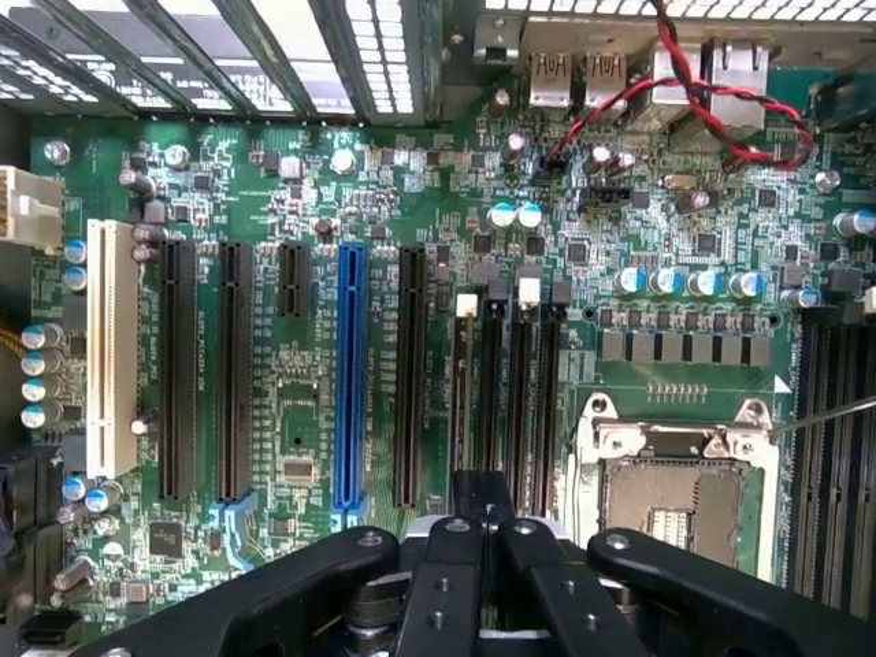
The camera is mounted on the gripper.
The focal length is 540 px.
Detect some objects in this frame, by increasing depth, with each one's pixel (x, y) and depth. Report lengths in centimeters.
1. red black wire: [696, 89], 16.0 cm
2. green motherboard: [378, 314], 19.1 cm

